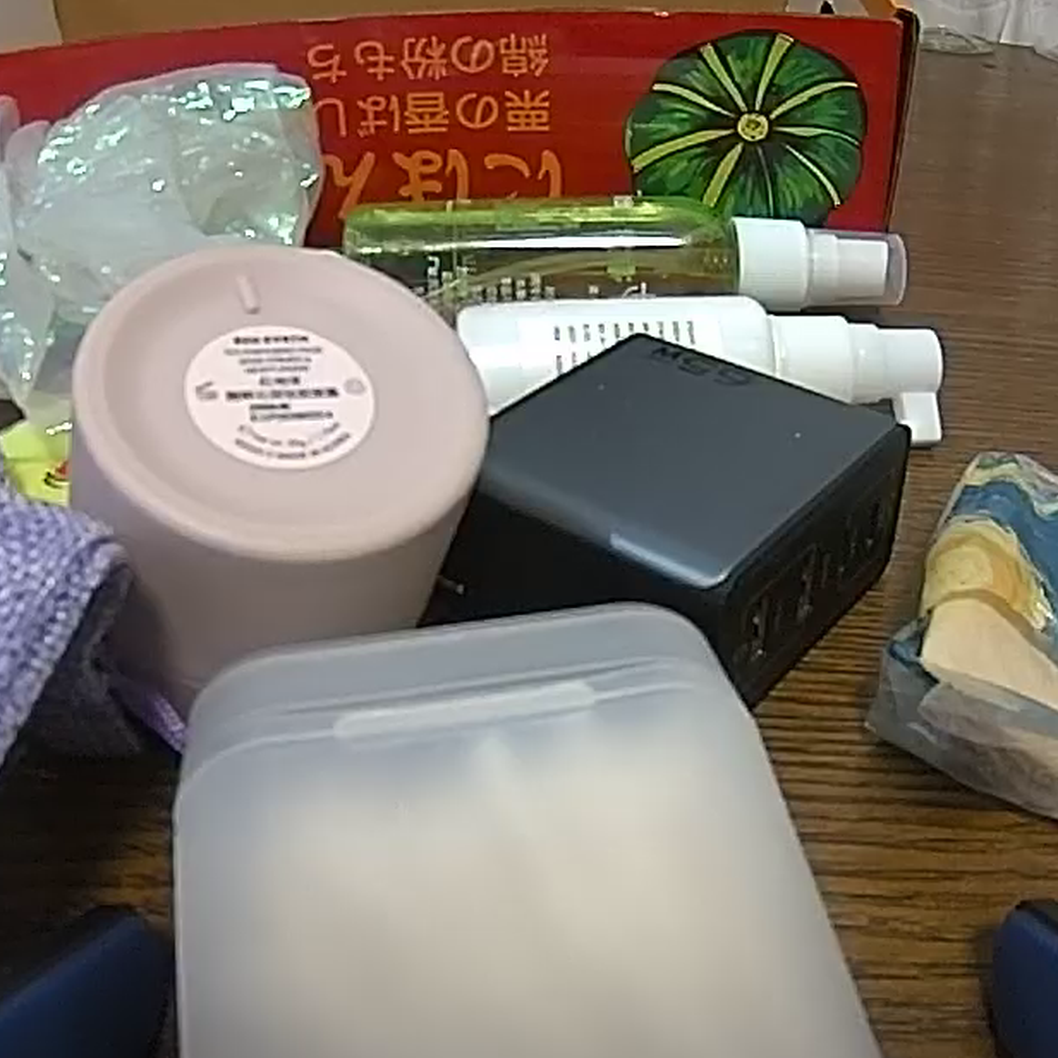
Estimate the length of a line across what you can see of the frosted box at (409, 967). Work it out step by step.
Actual span: about 5.6 cm
Opposite edges: (177, 980), (839, 945)
Apparent span = sqrt((839 - 177)^2 + (980 - 945)^2) = 663 px
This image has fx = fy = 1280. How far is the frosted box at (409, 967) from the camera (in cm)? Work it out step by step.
Distance = focal length * actual span / apparent span = 1280 * 5.6 / 663 = 10.8 cm
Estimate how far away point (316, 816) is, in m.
0.114
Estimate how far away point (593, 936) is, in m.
0.104
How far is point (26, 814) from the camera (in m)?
0.174
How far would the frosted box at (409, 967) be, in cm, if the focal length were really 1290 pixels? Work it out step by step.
Distance = focal length * actual span / apparent span = 1290 * 5.6 / 663 = 10.9 cm
